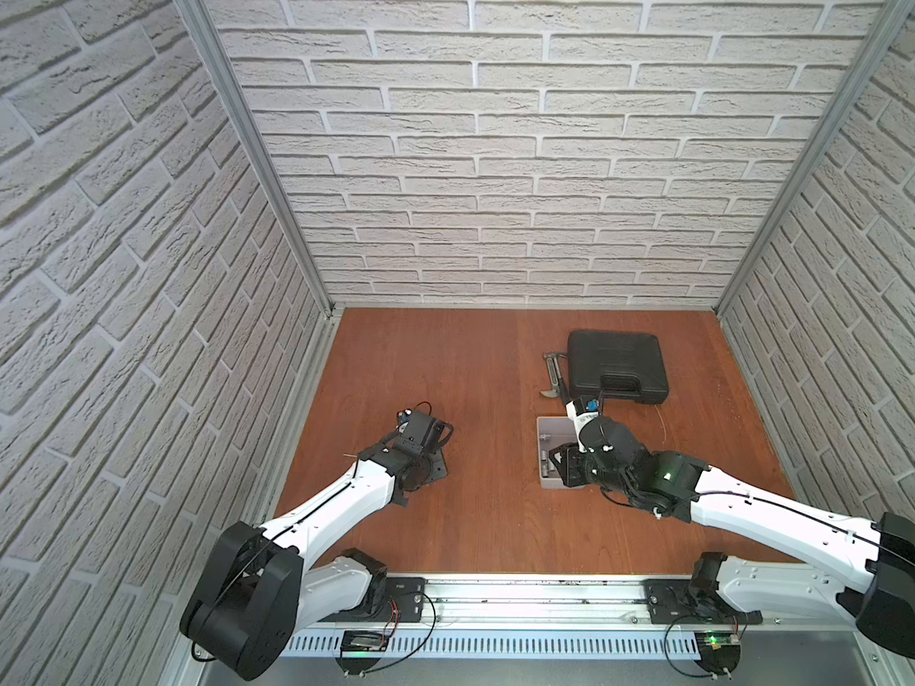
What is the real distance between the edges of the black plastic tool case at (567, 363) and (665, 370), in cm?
24.1
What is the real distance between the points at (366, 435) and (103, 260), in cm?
56.5
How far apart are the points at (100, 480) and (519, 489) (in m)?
0.680
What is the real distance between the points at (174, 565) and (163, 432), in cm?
23.6
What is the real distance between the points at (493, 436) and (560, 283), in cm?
50.0
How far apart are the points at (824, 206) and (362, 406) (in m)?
1.126
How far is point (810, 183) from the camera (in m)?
0.919
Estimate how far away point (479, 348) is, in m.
1.136
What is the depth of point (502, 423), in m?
0.994
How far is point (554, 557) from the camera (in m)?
0.808
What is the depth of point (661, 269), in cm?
116.4
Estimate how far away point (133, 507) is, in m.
0.618
